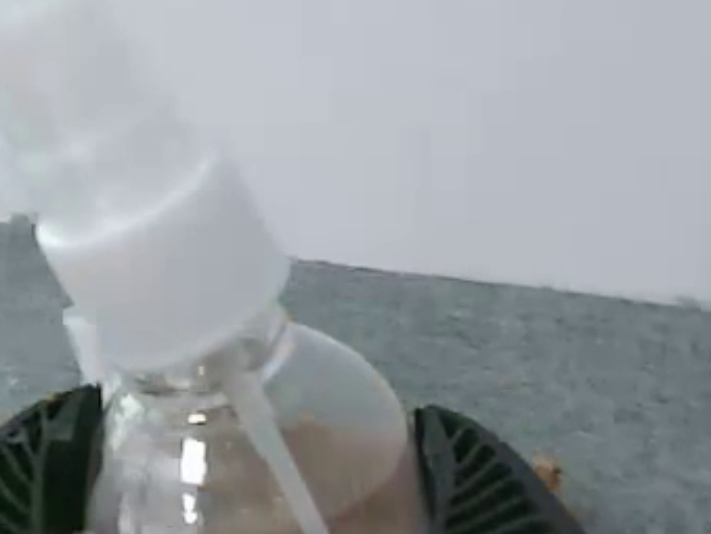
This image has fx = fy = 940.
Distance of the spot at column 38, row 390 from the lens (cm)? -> 48.0
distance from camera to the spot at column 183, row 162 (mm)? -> 94
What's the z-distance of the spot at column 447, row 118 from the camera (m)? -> 0.488
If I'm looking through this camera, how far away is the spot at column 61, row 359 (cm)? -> 50.2
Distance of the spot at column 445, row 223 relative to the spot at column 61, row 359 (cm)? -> 22.2
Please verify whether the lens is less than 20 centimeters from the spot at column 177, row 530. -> yep
